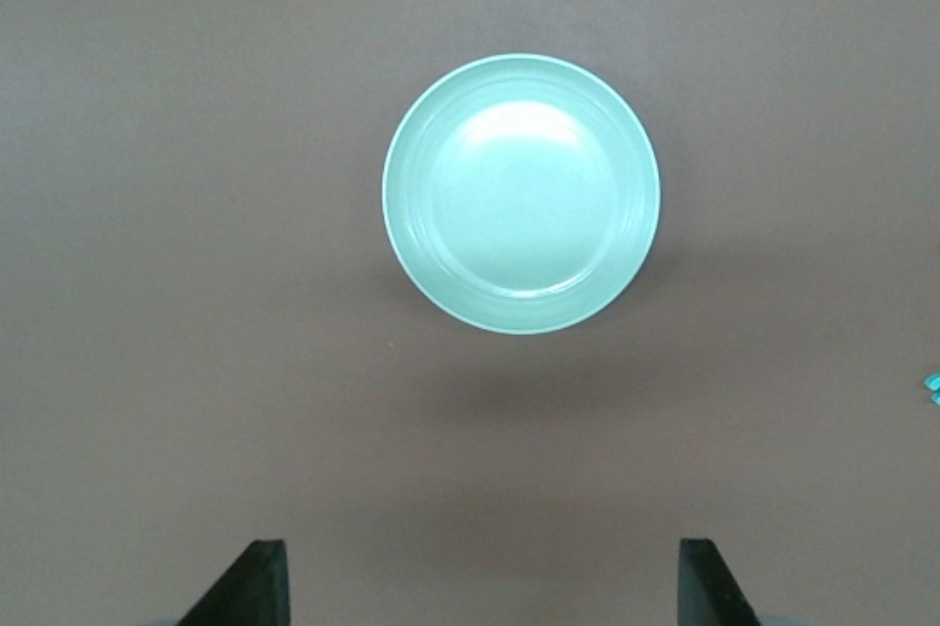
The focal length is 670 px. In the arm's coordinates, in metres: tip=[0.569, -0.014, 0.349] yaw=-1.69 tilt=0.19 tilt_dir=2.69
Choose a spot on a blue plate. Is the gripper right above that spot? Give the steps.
Blue plate: at (524, 174)
Where the gripper would land: (541, 262)
Error right in the picture ≈ -0.012 m
Error up in the picture ≈ 0.065 m
Picture right, in the arm's axes = (cos(yaw), sin(yaw)) = (cos(-1.69), sin(-1.69)) = (-0.119, -0.993)
Picture up, in the arm's axes = (-sin(yaw), cos(yaw)) = (0.993, -0.119)
Move = error right × picture right + error up × picture up = -0.012 × (-0.119, -0.993) + 0.065 × (0.993, -0.119) = (0.066, 0.004) m
Target = tip + move = (0.569, -0.014) + (0.066, 0.004) = (0.635, -0.010) m
Length of the move = √(0.066² + 0.004²) = 0.066 m
Lined up (within 0.02 m)? 0.066 ≥ 0.02, so no
